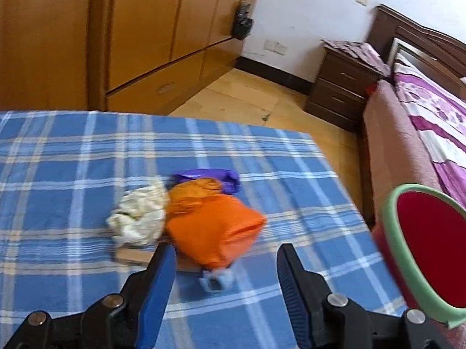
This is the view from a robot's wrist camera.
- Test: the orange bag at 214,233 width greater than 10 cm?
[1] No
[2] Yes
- 1
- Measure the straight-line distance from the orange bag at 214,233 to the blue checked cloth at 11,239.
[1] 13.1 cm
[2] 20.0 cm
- 2
